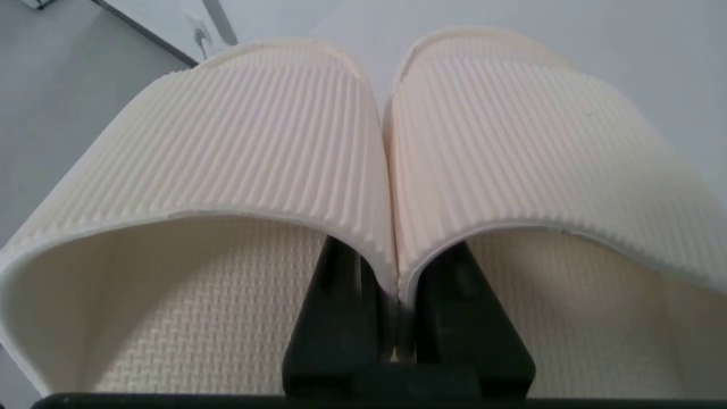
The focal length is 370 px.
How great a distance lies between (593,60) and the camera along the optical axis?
0.909 ft

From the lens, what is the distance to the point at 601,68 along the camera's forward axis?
10.72 inches

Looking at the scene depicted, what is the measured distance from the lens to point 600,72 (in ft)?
0.89

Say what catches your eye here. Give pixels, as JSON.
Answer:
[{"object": "cream slippers", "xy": [261, 148]}]

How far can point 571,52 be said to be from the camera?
283 millimetres

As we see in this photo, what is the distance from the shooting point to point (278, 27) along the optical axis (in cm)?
59.4

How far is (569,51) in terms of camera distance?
0.28 metres
